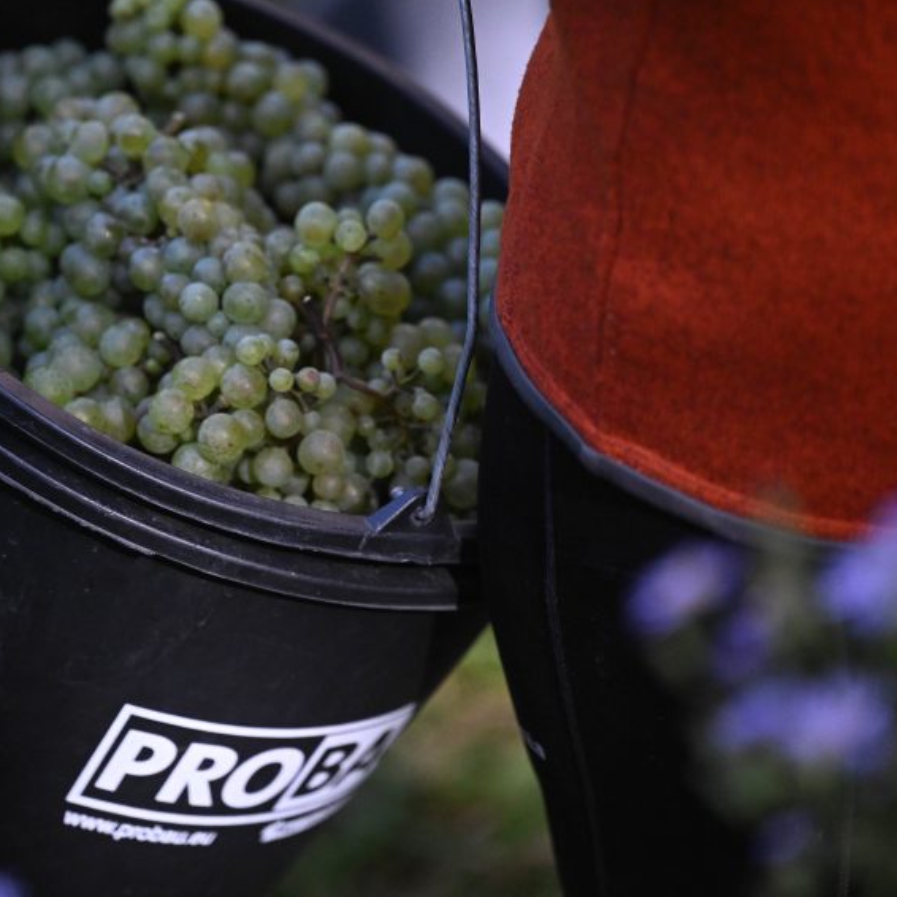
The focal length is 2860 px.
The white label on bucket at (230, 769) sits 101.0 centimetres from the camera.
The range from the camera to the surface at (775, 78) is 84.4 centimetres.
The estimated depth of the surface at (94, 564) from the camera is 96.5 centimetres.
Straight-line distance, the surface at (143, 412) to the white label on bucket at (230, 769): 13.1 centimetres.
As the crow flies, the surface at (775, 78) to the surface at (94, 564) is 28.7 centimetres.
The depth at the surface at (75, 76) is 117.9 centimetres.
The depth of the surface at (143, 412) is 103.5 centimetres.
